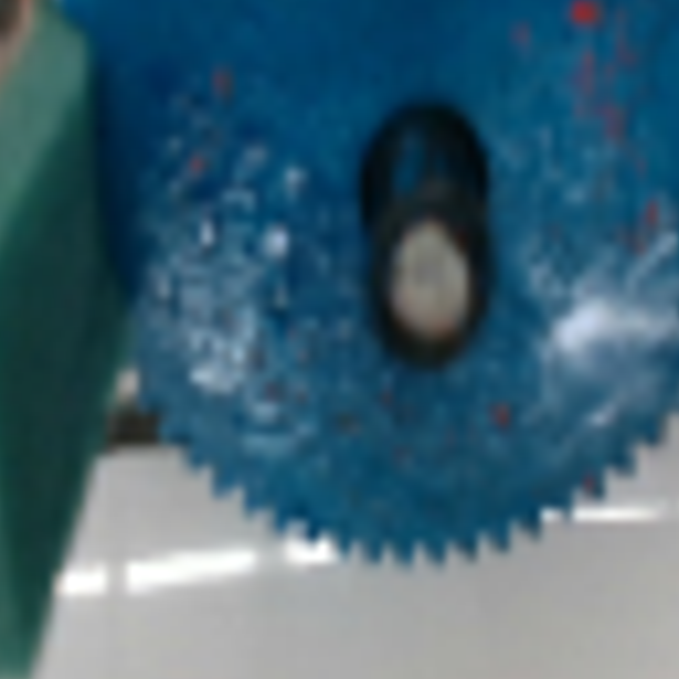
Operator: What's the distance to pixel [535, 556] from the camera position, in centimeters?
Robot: It's roughly 45.3cm from the lens.
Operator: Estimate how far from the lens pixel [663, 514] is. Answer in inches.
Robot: It's 17.8in away.
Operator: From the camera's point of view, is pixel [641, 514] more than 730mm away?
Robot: Nope
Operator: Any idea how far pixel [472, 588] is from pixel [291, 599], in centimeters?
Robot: 10.3cm or so.
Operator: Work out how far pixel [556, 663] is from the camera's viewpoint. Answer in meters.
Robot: Roughly 0.455m from the viewpoint.
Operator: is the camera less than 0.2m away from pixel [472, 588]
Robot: Nope
